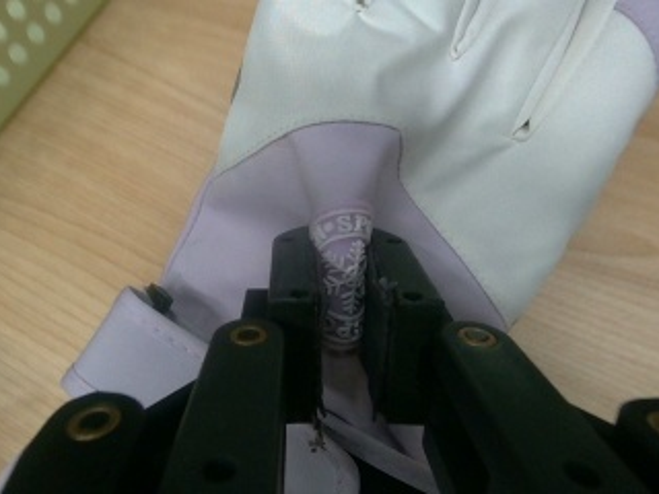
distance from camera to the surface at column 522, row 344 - 18.0 centimetres
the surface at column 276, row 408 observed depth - 5.5 centimetres
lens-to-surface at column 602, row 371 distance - 17.6 centimetres
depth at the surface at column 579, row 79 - 11.9 centimetres
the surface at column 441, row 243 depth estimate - 12.2 centimetres
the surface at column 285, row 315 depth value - 7.5 centimetres
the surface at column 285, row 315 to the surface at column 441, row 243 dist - 6.1 centimetres
